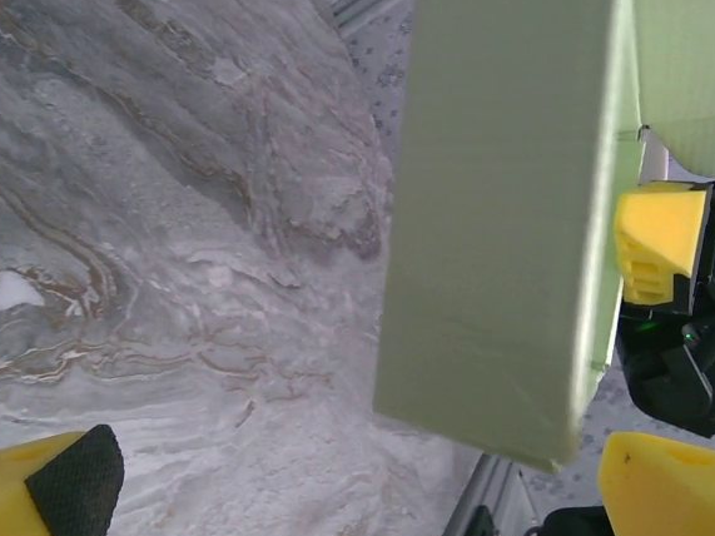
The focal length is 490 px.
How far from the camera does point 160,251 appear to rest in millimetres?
293

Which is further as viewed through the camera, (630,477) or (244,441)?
(244,441)

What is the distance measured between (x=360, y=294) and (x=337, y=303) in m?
0.053

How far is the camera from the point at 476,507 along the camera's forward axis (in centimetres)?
56.3

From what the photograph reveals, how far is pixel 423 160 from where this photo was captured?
0.322 feet

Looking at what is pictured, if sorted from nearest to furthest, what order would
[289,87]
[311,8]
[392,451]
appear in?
[392,451], [289,87], [311,8]

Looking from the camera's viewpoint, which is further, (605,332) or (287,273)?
(287,273)

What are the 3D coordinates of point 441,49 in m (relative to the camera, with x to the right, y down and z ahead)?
(0.016, -0.043, 0.097)

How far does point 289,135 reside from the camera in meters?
0.493

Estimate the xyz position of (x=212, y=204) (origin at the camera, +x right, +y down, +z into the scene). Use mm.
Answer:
(-104, -45, 350)

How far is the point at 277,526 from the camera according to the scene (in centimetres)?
29.5

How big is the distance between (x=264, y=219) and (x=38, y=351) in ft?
0.706

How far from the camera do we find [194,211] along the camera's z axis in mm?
331

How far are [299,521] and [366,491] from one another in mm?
89

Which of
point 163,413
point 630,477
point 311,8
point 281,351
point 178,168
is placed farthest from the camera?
point 311,8

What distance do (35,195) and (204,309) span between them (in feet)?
0.370

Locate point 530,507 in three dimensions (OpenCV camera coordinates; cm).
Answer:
(26.5, 36.8, 74.9)

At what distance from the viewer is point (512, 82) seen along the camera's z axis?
0.300 ft

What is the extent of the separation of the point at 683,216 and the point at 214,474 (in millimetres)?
257

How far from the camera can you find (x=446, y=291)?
0.315 ft

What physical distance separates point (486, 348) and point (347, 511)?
1.035 ft

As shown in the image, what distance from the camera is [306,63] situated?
0.598 metres

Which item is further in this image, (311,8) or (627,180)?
(311,8)
